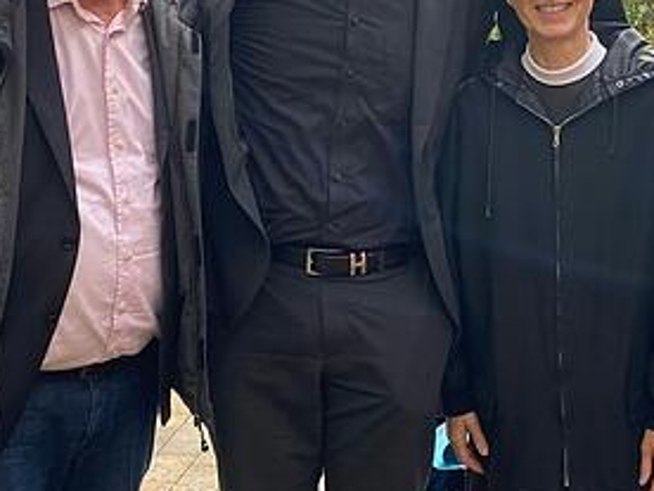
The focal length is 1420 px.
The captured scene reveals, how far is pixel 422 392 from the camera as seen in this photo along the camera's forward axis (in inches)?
113

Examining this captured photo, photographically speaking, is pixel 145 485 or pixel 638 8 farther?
pixel 638 8

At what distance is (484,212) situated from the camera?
280 centimetres

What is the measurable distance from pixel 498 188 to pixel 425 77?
27 centimetres

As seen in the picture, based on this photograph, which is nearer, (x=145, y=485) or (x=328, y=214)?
(x=328, y=214)

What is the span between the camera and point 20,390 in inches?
104

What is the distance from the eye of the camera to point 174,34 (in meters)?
2.75

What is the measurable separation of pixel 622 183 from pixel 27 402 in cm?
118

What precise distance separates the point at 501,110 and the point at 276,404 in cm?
74

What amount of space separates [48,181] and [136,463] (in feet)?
2.20

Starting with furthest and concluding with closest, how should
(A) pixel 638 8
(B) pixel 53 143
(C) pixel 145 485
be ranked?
(A) pixel 638 8, (C) pixel 145 485, (B) pixel 53 143

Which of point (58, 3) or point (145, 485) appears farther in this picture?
point (145, 485)

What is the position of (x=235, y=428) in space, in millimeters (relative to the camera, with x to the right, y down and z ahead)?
(-180, 366, 2939)

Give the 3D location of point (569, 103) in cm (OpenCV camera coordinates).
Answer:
(47, -28, 274)

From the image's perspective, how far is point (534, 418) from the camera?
9.26 ft

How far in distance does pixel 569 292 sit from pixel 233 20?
878 mm

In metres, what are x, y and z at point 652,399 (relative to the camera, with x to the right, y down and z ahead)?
(0.64, 0.30, 2.77)

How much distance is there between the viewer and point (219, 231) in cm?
288

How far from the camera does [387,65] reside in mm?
2846

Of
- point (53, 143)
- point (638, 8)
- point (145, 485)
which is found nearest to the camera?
point (53, 143)

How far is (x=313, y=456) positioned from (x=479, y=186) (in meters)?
0.65

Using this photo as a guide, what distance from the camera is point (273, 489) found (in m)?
2.94

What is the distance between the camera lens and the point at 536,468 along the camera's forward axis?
9.31 ft
